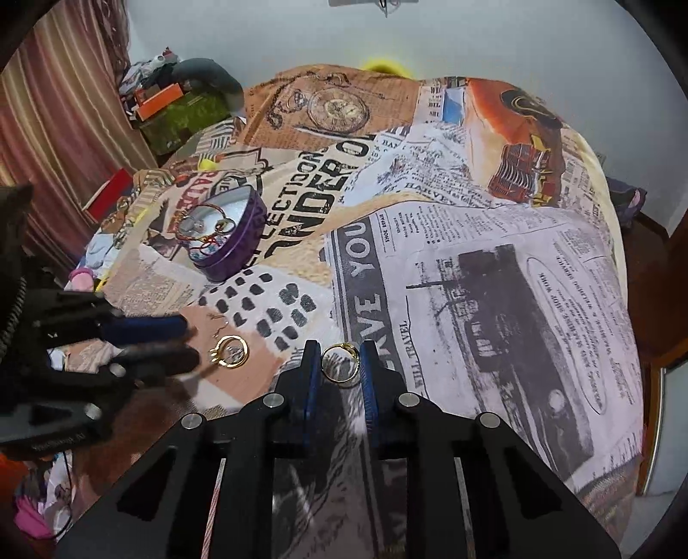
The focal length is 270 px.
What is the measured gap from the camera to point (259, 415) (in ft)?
0.230

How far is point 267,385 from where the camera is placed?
13.0 centimetres

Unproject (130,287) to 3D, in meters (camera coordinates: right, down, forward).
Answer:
(-0.243, 0.003, 0.246)

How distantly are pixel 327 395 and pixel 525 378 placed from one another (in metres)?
0.116

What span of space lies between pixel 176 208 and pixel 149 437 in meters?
0.301

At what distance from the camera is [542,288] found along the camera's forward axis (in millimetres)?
152

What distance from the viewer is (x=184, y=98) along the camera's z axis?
1.058 metres

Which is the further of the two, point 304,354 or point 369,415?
point 304,354

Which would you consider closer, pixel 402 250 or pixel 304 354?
pixel 304 354

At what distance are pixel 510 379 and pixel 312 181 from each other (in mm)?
265

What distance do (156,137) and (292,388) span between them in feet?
6.100

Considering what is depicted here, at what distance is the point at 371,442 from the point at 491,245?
0.167 m

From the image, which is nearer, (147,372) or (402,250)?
(147,372)

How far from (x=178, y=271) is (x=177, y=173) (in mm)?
823

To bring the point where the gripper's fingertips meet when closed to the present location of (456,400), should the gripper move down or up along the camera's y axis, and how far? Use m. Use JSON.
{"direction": "down", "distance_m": 0.025}

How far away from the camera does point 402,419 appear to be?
0.237 feet

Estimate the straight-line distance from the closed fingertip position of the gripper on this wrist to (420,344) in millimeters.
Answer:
49

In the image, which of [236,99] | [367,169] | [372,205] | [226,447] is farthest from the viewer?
[236,99]

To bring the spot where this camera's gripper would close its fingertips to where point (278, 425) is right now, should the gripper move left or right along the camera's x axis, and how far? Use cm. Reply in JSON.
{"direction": "left", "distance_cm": 1.8}

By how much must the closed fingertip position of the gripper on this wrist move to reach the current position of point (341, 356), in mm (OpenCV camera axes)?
(2, 2, 11)

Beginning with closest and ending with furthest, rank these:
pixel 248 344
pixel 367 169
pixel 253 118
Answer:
pixel 248 344, pixel 367 169, pixel 253 118

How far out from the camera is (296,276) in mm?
169

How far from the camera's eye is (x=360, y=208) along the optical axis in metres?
0.221

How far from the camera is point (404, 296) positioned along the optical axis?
159mm

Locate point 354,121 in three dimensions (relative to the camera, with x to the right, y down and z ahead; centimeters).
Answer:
(3.7, -33.0, 46.3)

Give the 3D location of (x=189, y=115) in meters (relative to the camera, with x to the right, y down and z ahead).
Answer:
(-0.855, -0.991, 1.147)

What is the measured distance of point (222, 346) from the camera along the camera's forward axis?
5.85 inches
